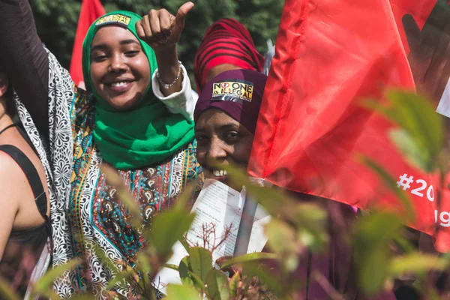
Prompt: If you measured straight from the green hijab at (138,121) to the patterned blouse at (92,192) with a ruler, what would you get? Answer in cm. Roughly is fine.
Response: 22 cm.

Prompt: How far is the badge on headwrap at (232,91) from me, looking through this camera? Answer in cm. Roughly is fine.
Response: 184 cm.

